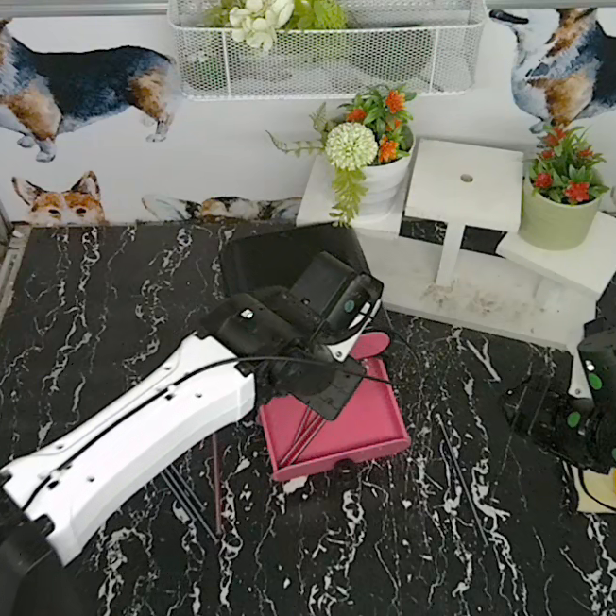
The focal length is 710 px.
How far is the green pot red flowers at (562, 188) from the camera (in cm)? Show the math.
Opposite edges: (523, 181), (602, 196)
True size ≈ 9.9 cm
Size in pixels = √((602 − 523)² + (196 − 181)²) = 80 px
Depth = focal length × true size ÷ size in pixels = 710 × 9.9 ÷ 80 = 87.9 cm
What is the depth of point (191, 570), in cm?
86.6
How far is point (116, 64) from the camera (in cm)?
103.0
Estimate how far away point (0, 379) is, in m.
1.046
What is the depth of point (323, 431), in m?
0.904
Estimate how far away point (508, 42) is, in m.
1.020
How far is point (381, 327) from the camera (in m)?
0.884
